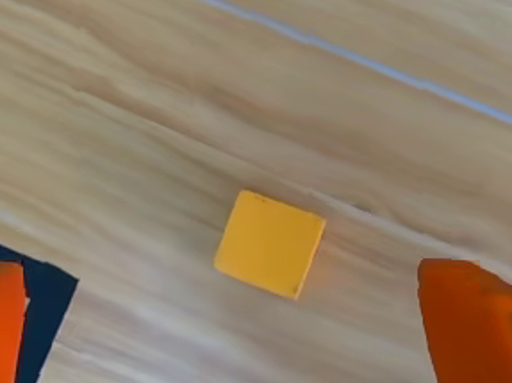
How wide is the yellow cube near (x=270, y=243) where the fingers would close on it?
41 millimetres
Say the depth of the yellow cube near (x=270, y=243).
309 millimetres
